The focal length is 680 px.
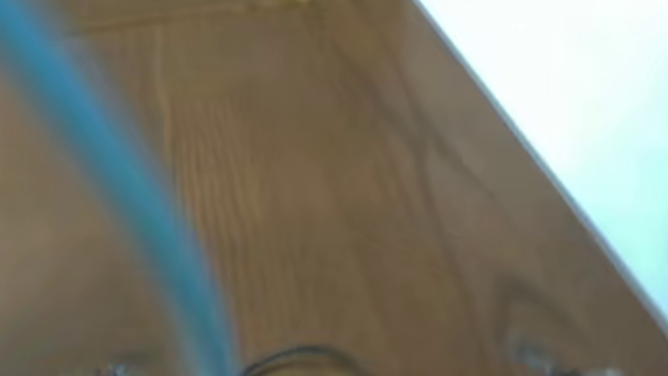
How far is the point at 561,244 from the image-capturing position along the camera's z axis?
581 mm

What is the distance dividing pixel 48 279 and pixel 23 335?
0.06m

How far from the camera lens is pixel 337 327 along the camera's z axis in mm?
520

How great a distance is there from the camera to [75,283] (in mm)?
555

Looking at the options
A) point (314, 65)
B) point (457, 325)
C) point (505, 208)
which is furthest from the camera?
point (314, 65)

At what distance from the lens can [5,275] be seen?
1.843ft

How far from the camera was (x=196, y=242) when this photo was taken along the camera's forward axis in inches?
23.13

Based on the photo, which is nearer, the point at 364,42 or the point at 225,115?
the point at 225,115

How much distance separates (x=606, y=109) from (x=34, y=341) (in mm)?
489

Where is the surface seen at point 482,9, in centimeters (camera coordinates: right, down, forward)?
(15.9, -19.1, 72.8)

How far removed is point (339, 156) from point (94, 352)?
0.29 meters

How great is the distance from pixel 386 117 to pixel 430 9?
228 millimetres

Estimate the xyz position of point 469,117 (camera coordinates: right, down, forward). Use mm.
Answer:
(144, -74, 718)

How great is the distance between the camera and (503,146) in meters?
0.68

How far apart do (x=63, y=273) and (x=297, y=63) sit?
0.37 metres

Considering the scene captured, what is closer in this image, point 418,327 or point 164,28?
point 418,327

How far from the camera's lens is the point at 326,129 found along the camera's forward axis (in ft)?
2.31

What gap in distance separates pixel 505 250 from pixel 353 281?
135 mm

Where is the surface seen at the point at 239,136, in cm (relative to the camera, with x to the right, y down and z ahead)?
(-9.8, -5.3, 69.8)

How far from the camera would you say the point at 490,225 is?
599 millimetres

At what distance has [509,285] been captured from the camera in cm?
54.9

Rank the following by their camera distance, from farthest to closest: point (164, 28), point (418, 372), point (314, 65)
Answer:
point (164, 28) → point (314, 65) → point (418, 372)

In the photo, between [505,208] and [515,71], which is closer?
[505,208]
